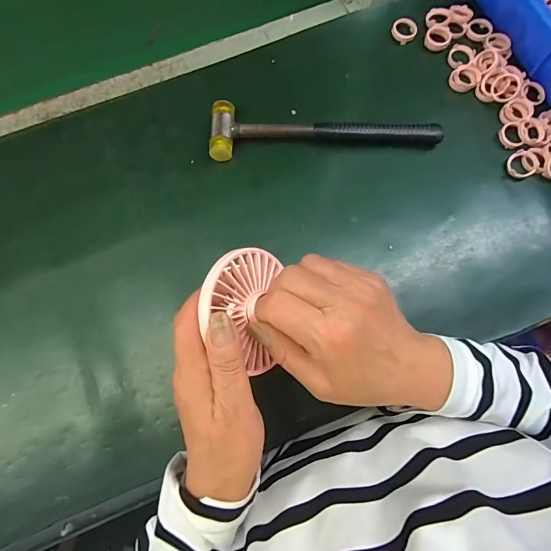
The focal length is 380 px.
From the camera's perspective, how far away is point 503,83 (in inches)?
15.93

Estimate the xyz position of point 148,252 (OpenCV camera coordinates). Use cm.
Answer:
(-12.9, -2.3, 38.2)

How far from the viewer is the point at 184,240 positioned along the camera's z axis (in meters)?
0.383

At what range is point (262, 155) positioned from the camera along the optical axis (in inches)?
15.76

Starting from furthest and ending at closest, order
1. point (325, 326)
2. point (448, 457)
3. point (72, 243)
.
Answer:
point (72, 243) > point (448, 457) > point (325, 326)

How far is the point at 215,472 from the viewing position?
0.218 m

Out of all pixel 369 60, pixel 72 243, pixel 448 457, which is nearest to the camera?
pixel 448 457

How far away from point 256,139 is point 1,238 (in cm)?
28.1

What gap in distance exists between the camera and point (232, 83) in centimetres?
42.9

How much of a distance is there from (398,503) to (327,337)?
11.3 cm

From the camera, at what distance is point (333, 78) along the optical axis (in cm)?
42.5

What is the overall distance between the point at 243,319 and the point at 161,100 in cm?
30.3

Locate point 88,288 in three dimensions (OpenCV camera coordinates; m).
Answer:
(-0.185, 0.013, 0.372)

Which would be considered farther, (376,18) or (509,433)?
(376,18)

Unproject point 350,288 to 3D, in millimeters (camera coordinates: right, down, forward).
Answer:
(47, 8, 233)

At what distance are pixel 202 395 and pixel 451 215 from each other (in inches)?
11.98

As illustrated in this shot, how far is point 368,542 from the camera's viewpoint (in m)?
0.213

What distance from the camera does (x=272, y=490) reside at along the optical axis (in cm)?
27.2

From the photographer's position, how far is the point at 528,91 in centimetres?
41.1

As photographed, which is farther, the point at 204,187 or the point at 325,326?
the point at 204,187

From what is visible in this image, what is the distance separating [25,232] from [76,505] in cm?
26.5

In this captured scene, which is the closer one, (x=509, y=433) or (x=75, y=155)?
(x=509, y=433)
